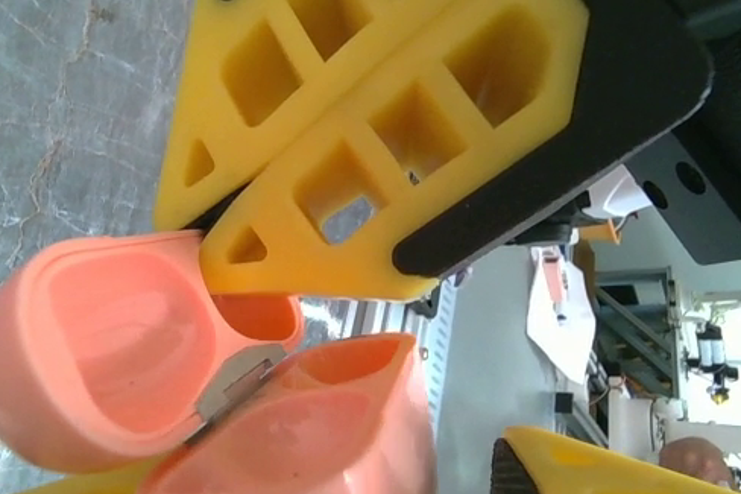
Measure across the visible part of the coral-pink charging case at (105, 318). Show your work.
Actual span ≈ 2.3 cm
Edges: (47, 249), (196, 426)
Span in the image = sqrt((196 - 47)^2 + (426 - 249)^2) = 231 px
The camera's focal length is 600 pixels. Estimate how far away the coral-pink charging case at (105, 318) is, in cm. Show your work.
Depth = focal length * actual span / span in the image = 600 * 2.3 / 231 = 6.0 cm
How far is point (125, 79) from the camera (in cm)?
26.9
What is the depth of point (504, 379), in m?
0.69
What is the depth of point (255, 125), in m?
0.08
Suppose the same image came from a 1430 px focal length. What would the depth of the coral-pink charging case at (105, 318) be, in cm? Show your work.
Depth = focal length * actual span / span in the image = 1430 * 2.3 / 231 = 14.2 cm
